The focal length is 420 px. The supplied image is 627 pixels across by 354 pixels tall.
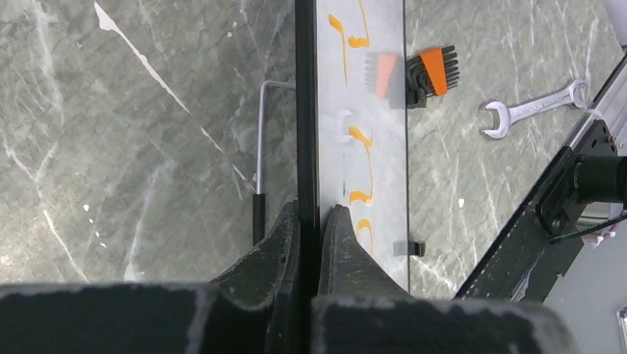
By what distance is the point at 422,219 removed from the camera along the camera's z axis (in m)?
0.442

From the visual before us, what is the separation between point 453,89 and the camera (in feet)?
1.513

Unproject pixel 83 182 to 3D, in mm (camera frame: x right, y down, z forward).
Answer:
(-163, 4, 304)

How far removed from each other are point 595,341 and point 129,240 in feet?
2.107

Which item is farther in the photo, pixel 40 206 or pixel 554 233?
pixel 554 233

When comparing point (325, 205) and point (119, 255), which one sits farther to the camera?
point (119, 255)

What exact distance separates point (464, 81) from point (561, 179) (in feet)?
0.681

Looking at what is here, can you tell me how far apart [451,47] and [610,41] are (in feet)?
1.162

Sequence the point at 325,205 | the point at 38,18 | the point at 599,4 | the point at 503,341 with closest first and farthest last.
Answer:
the point at 503,341 < the point at 325,205 < the point at 38,18 < the point at 599,4

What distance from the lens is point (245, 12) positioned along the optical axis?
355mm

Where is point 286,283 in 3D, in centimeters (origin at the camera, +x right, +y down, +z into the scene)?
(-0.5, 2.1, 8.2)

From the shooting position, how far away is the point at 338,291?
0.076 meters

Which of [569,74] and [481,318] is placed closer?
[481,318]

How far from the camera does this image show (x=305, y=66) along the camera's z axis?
13.5 centimetres

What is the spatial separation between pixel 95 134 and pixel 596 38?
67.6cm

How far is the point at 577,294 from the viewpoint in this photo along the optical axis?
0.565 m

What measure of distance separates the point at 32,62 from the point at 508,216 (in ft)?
1.644

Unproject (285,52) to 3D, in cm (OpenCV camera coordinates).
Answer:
(-2.4, -11.2, 37.2)

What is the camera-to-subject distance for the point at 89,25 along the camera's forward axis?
30.4cm

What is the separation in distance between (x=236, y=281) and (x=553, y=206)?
55.9 centimetres

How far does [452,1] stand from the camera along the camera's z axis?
461mm

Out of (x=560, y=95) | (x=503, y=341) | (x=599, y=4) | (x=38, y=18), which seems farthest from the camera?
(x=599, y=4)

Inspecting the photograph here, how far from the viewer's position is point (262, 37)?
0.362m
